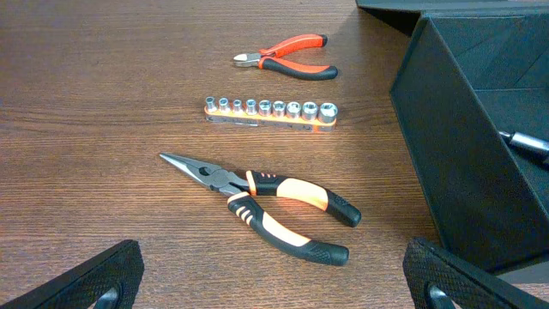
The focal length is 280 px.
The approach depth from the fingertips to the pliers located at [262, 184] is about 0.109 metres.
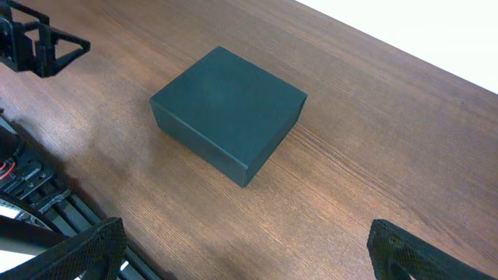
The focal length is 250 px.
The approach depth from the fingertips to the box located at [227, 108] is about 0.326 metres.
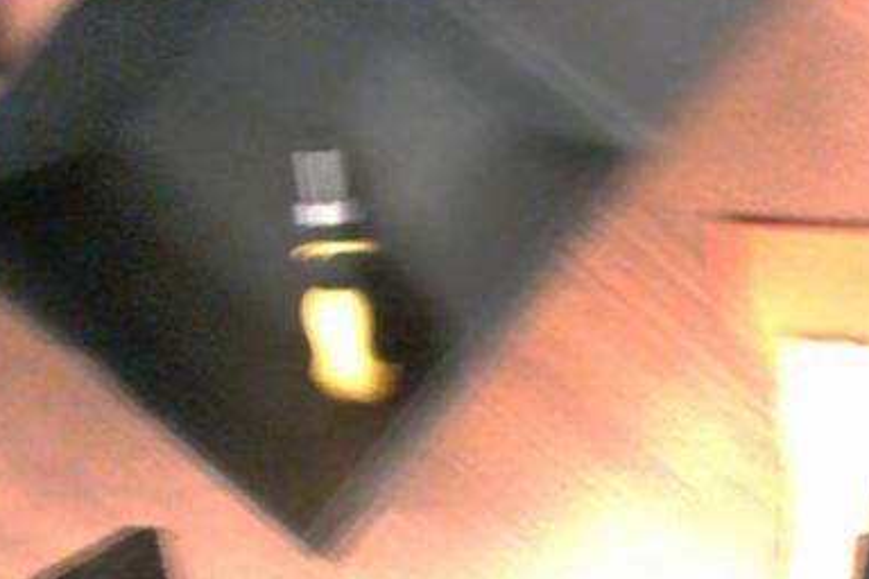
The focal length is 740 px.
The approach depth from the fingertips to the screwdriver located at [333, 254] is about 0.240 metres.
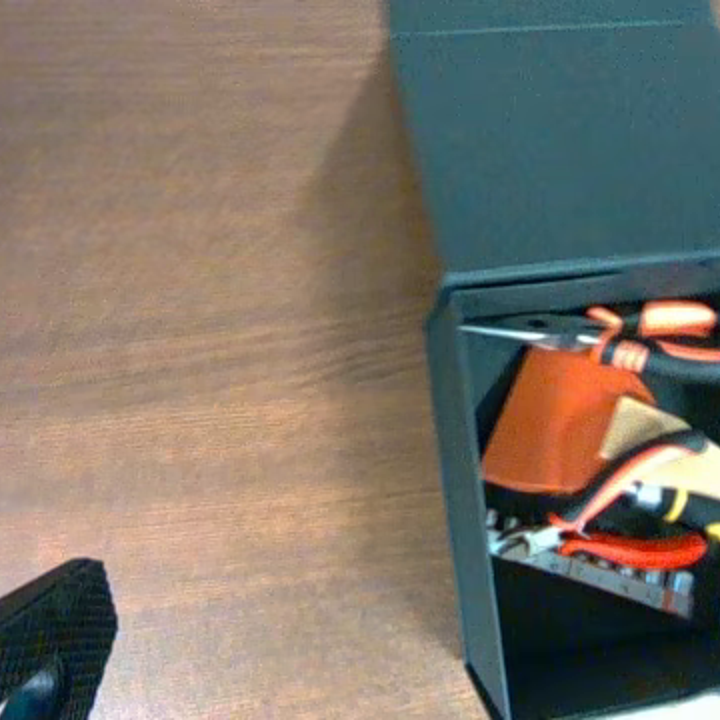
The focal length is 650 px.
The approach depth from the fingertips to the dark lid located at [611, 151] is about 0.255 metres.
